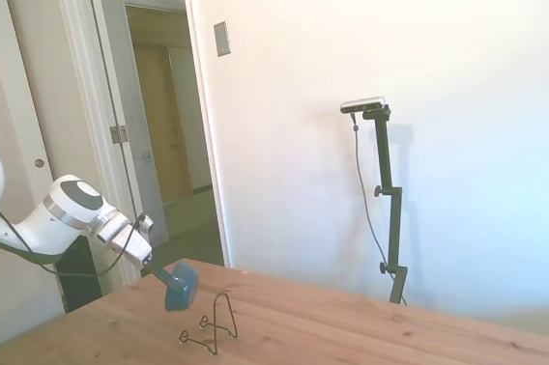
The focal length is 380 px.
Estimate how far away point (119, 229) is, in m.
0.783
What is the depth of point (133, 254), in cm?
75.7
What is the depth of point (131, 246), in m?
0.760
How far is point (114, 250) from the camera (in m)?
0.835
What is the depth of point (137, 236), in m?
0.769
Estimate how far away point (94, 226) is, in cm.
81.8
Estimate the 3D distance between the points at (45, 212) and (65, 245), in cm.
7.6
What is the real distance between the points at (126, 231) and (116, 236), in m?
0.021
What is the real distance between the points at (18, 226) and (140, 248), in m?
0.230
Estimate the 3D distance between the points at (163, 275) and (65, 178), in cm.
29.9
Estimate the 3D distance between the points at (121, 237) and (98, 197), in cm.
9.4
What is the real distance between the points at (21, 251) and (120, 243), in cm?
17.4
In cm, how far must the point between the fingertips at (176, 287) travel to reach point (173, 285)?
1.2
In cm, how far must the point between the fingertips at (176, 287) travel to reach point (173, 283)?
1.4
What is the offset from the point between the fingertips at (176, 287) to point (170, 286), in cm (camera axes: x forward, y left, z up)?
-1.1, 1.1, 0.4
